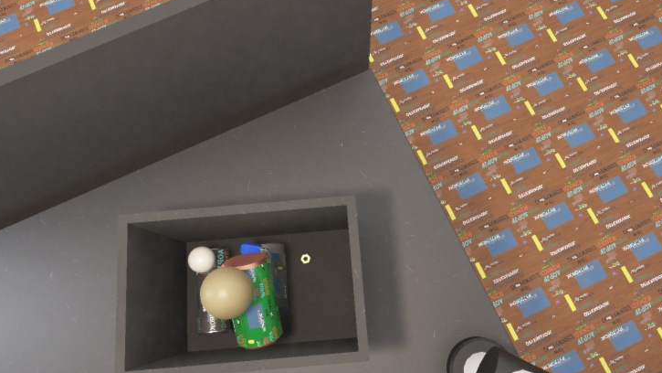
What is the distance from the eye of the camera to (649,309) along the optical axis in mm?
1417

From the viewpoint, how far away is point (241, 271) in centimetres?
63.0

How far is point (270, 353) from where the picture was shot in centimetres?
64.6

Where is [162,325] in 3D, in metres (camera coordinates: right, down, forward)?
(-0.240, 0.198, 0.702)

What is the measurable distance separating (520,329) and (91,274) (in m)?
1.17

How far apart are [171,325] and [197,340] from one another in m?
0.08

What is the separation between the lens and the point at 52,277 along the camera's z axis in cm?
83.7

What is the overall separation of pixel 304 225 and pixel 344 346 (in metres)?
0.19

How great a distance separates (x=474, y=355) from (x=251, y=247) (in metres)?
0.38

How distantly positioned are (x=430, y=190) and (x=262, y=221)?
309 millimetres

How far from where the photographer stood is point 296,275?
81.2 centimetres

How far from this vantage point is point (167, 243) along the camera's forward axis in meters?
0.75

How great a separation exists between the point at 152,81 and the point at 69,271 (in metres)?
0.37

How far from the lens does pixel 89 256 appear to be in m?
0.84

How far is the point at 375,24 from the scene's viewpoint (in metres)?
1.68

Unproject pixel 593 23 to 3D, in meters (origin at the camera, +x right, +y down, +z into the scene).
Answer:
(0.902, -0.561, 1.634)

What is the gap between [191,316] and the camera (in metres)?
0.81

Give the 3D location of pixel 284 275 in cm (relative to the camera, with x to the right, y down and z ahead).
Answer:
(-7.3, 14.0, 77.0)
